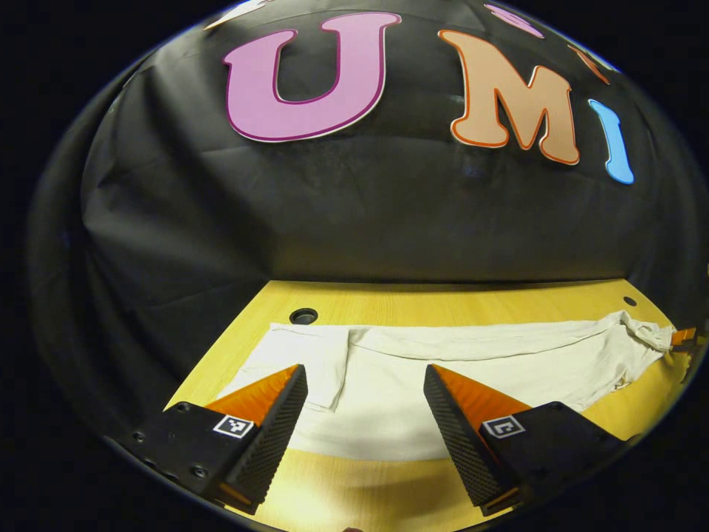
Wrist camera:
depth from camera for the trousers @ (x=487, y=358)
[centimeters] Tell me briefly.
Measured from the camera, the trousers @ (x=487, y=358) is 27.8 centimeters away.
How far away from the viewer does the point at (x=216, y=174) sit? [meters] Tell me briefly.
In camera coordinates, the point at (x=216, y=174) has a depth of 0.360 meters.
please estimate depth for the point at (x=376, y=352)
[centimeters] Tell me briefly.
The point at (x=376, y=352) has a depth from the camera of 32.5 centimeters.
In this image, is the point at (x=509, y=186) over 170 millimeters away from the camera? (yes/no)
yes
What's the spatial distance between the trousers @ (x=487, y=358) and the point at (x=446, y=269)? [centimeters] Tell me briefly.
Between the trousers @ (x=487, y=358) and the point at (x=446, y=269), the distance is 22.0 centimeters.
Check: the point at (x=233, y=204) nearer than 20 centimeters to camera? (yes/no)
no
